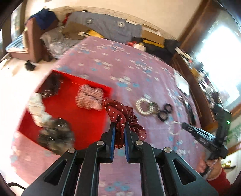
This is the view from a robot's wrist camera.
At what distance from the camera does the red tray at (90, 128) appear? Roughly is fine. Tell me briefly.
239 mm or so.
At what distance from the camera does the dotted maroon scrunchie at (120, 116) appear? Roughly is fine. Tell me briefly.
126 mm or so.
At what distance from the camera does the surface at (110, 47) appear? Roughly is fine. Tell me briefly.
531 mm or so.
